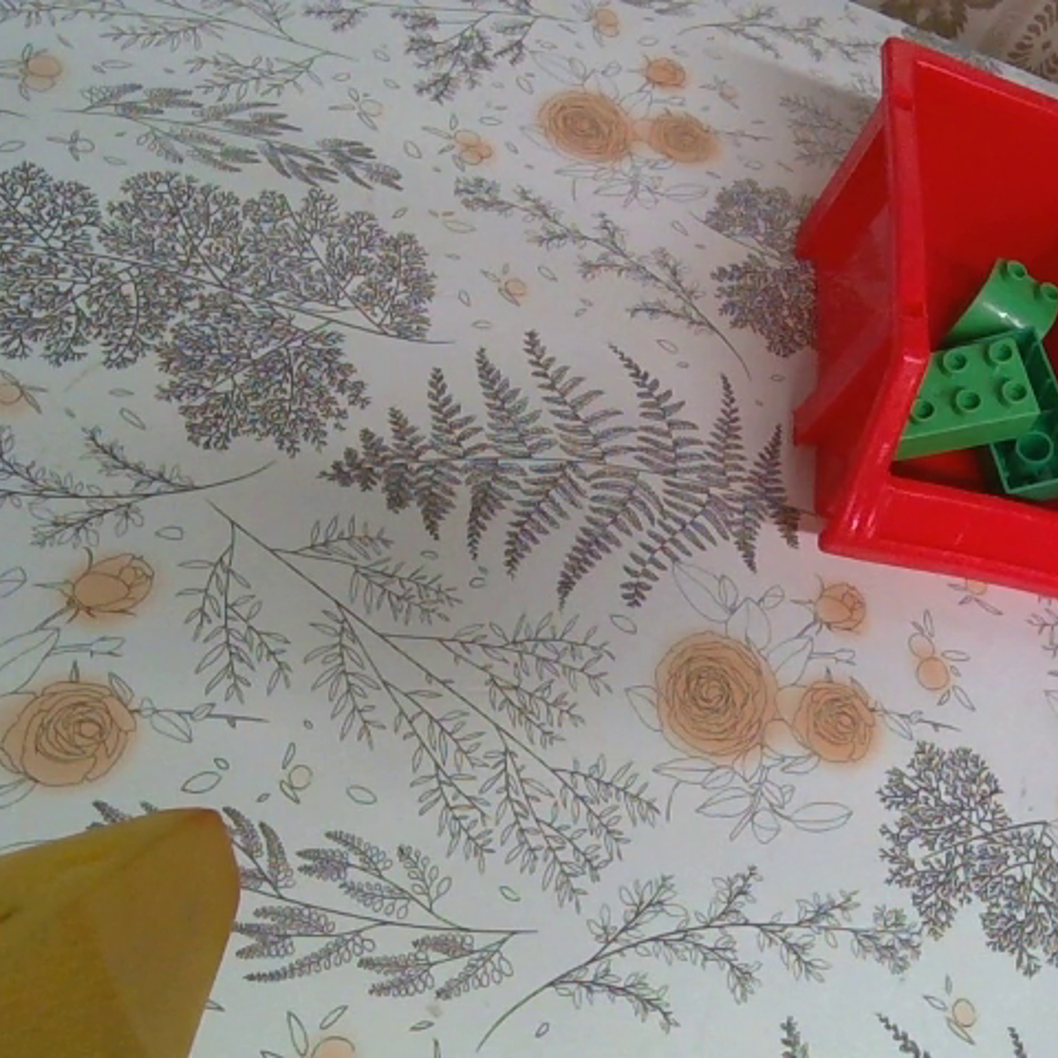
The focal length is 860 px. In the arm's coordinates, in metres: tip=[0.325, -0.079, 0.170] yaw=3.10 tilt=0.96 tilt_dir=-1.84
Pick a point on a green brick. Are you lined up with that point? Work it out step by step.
Green brick: at (1045, 463)
Going straight down, the gripper lands at: (481, 919)
Offset right in the image ≈ 0.187 m
Offset up in the image ≈ 0.151 m
Image right, in the arm's axes = (cos(yaw), sin(yaw)) = (cos(3.10), sin(3.10)) = (-0.999, 0.042)
Image up, in the arm's axes = (-sin(yaw), cos(yaw)) = (-0.042, -0.999)
Move = offset right × image right + offset up × image up = 0.187 × (-0.999, 0.042) + 0.151 × (-0.042, -0.999) = (-0.193, -0.143) m
Target = tip + move = (0.325, -0.079) + (-0.193, -0.143) = (0.132, -0.222) m
Length of the move = √((-0.193)² + (-0.143)²) = 0.240 m
Lined up (within 0.02 m)? 0.240 ≥ 0.02, so no
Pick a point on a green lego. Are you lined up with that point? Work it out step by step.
Green lego: at (973, 402)
Going straight down, the gripper lands at: (481, 919)
Offset right in the image ≈ 0.151 m
Offset up in the image ≈ 0.163 m
Image right, in the arm's axes = (cos(yaw), sin(yaw)) = (cos(3.10), sin(3.10)) = (-0.999, 0.042)
Image up, in the arm's axes = (-sin(yaw), cos(yaw)) = (-0.042, -0.999)
Move = offset right × image right + offset up × image up = 0.151 × (-0.999, 0.042) + 0.163 × (-0.042, -0.999) = (-0.158, -0.156) m
Target = tip + move = (0.325, -0.079) + (-0.158, -0.156) = (0.167, -0.235) m
Length of the move = √((-0.158)² + (-0.156)²) = 0.222 m
Lined up (within 0.02 m)? 0.222 ≥ 0.02, so no
